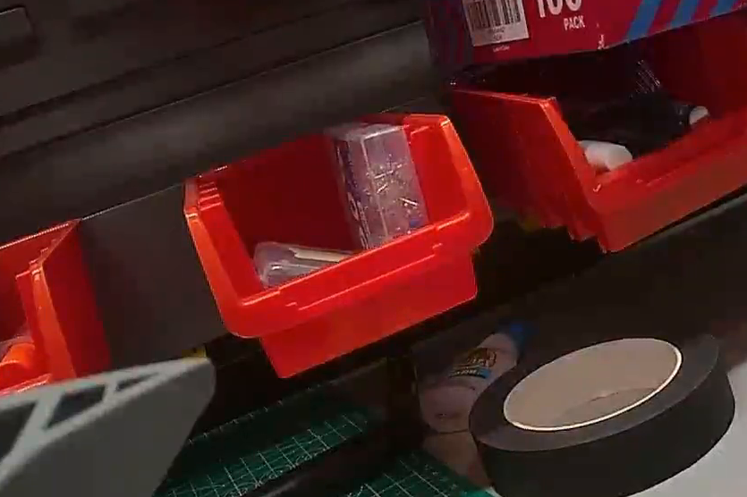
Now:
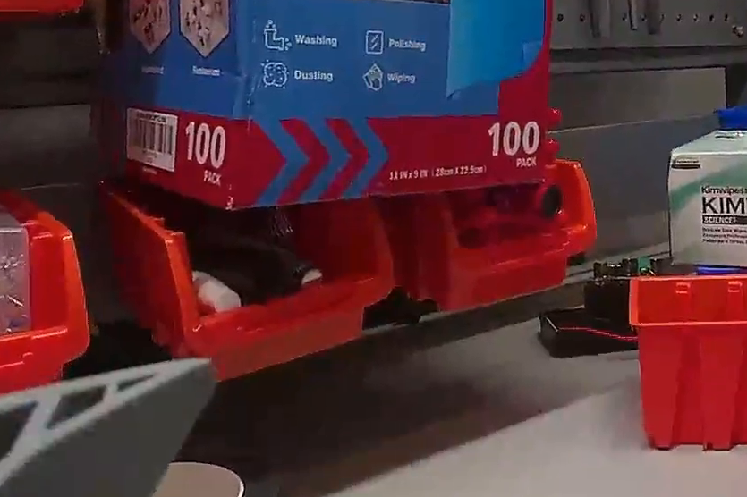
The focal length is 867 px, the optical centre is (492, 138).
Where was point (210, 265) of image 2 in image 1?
[588, 127]
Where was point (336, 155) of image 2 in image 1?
out of view
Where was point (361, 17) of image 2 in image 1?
out of view
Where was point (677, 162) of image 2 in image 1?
out of view
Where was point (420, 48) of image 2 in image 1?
out of view
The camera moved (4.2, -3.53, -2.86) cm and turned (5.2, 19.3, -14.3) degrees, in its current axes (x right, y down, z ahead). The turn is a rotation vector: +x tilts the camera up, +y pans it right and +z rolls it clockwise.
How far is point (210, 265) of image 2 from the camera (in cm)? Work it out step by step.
Same point in image 1: (588, 127)
Lens distortion: small
Corrected for the turn = (588, 127) rotated by (-5.2, -19.3, 14.3) degrees = (284, 194)
Disparity in x = 284 − 210 = 74 px
Pixels from centre = 284 − 492 = -208 px
Depth = (focal length × move right − pixels from centre × move ahead) ÷ disparity = (867 × 4.2 − (-208) × (-2.86)) ÷ 74 = (3641.4 − 594.88) ÷ 74 = 3046.52 ÷ 74 = 41.2 cm
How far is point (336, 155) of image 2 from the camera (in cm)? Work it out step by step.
Same point in image 1: out of view, so can't triangulate
Depth by eye ≈ 37.2 cm
